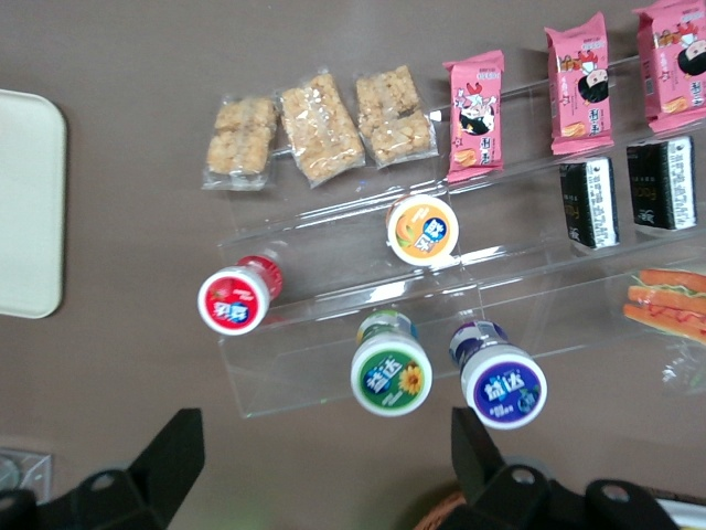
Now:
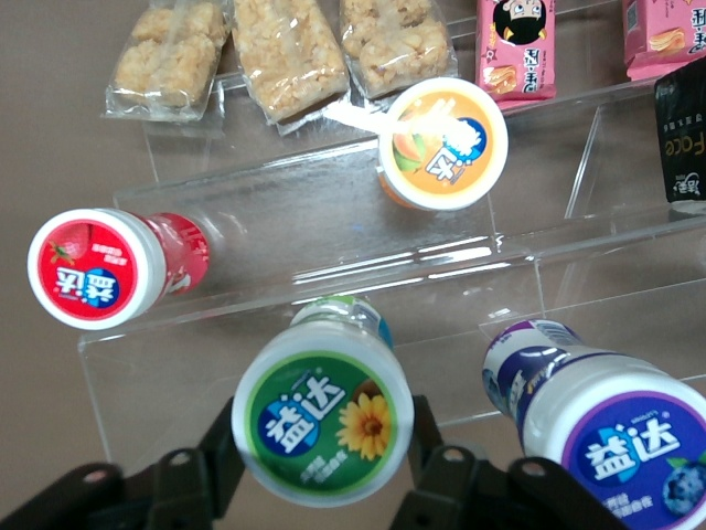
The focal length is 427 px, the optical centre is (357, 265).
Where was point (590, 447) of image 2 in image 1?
[486, 386]
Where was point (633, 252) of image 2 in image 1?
[565, 259]
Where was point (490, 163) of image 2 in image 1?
[449, 240]
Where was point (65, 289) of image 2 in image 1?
[219, 314]
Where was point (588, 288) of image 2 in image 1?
[534, 285]
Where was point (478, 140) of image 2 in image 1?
[441, 229]
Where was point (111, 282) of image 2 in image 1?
[245, 309]
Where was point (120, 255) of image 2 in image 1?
[249, 295]
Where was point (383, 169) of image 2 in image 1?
[390, 244]
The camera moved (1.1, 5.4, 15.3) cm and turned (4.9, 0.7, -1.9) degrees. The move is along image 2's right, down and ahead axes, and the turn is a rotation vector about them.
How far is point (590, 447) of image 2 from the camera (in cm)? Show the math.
In image 1: (486, 386)
Lens distortion: small
Without the rotation = (486, 386) rotated by (-4.9, -0.7, 1.9) degrees = (479, 430)
Parallax in x = 479 - 590 = -111 px
Pixels from centre = 479 - 357 = 122 px
Depth = (focal length * move right - pixels from centre * move ahead) / parallax = (427 * 1.1 - 122 * 15.3) / (-111) = (469.7 - 1866.6) / (-111) = -1396.9 / (-111) = 12.6 cm
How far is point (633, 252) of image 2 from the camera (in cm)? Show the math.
In image 1: (565, 259)
Lens distortion: small
Without the rotation = (565, 259) rotated by (-4.9, -0.7, 1.9) degrees = (559, 302)
Parallax in x = 559 - 633 = -74 px
Pixels from centre = 559 - 357 = 202 px
Depth = (focal length * move right - pixels from centre * move ahead) / parallax = (427 * 1.1 - 202 * 15.3) / (-74) = (469.7 - 3090.6) / (-74) = -2620.9 / (-74) = 35.4 cm
